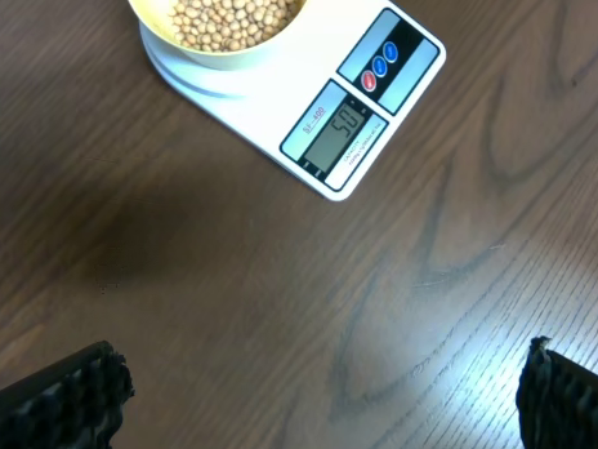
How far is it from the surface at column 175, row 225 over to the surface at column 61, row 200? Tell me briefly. Estimated: 90 mm.
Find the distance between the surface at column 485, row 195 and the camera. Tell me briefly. The depth is 319 mm.
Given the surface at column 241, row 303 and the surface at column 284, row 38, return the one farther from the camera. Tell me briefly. The surface at column 241, row 303 is further away.
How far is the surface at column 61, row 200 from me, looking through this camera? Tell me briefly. The surface at column 61, row 200 sits about 329 mm away.
